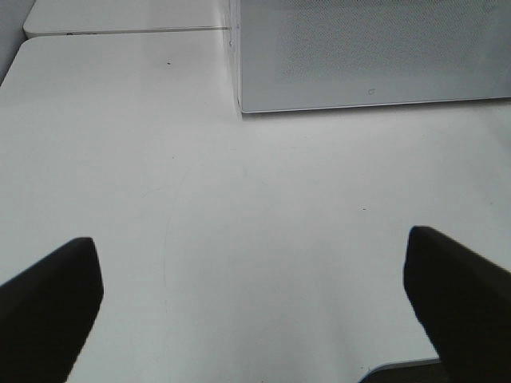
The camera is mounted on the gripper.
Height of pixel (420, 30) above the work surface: 118 mm
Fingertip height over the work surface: 243 mm
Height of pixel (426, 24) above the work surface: 125 mm
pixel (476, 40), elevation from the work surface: 101 mm
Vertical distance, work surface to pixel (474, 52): 85 mm
